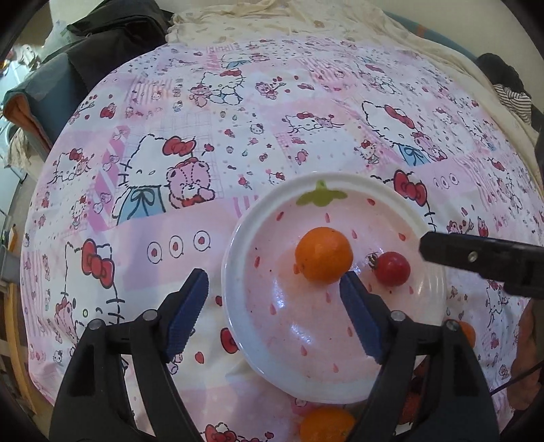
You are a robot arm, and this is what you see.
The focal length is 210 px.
Query: camera to the cherry tomato @ column 391, row 268 distance pls
a) 24.4 centimeters
b) 15.5 centimeters
c) 6.2 centimeters
d) 9.8 centimeters
Result: b)
Query: Work out how far point column 210, row 79 is from the cherry tomato @ column 391, row 268.
a) 74.2 centimeters
b) 38.9 centimeters
Result: b)
Query: Compare the depth of point column 129, row 110 and point column 286, row 352; which is closer to the camera?
a) point column 129, row 110
b) point column 286, row 352
Result: b)
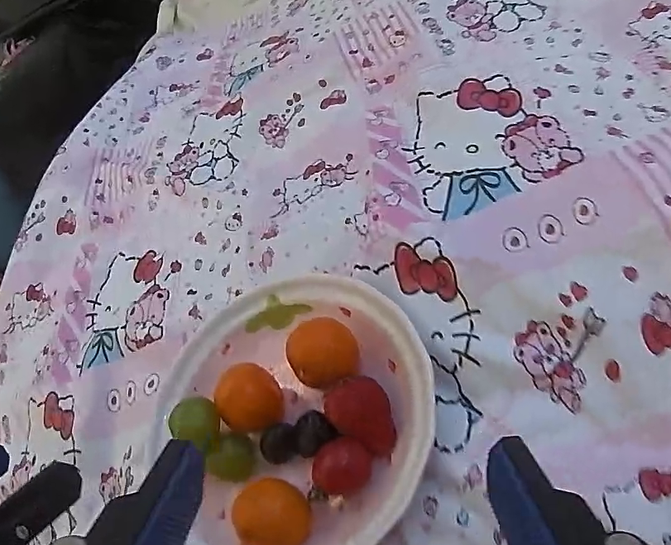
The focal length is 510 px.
Query: camera to the plate @ column 414, row 427 distance pls
a) 39.6 centimeters
b) 25.4 centimeters
Result: b)
Query: Work out how far point column 2, row 403 is from the plate @ column 414, row 427.
a) 111.3 centimeters
b) 41.5 centimeters
c) 68.0 centimeters
d) 182.3 centimeters
Result: b)
Query: Compare the depth of point column 159, row 217 and point column 462, row 190; which is closer to the camera?
a) point column 159, row 217
b) point column 462, row 190
Result: b)
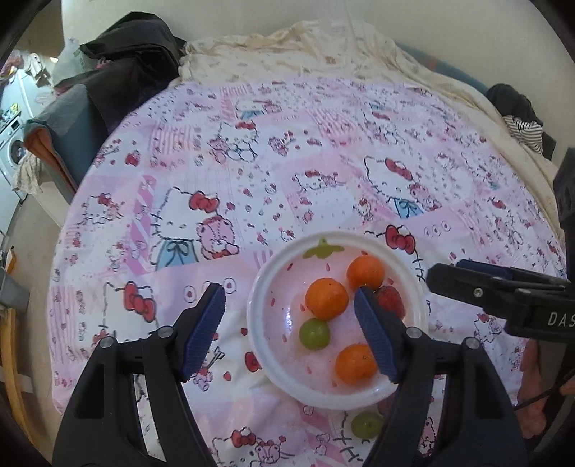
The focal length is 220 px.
Query: camera to the cream cloth @ column 287, row 50 distance pls
a) 90.4 centimeters
b) 47.4 centimeters
Result: a)
Query: Work out how far the cream cloth @ column 287, row 50 is from point column 263, row 263.
a) 17.6 centimeters
b) 120.6 centimeters
c) 63.5 centimeters
d) 33.4 centimeters
Result: b)
Query: Compare the depth of point column 263, row 263 and point column 219, row 355; which is closer to the camera?
a) point column 219, row 355
b) point column 263, row 263
Result: a)
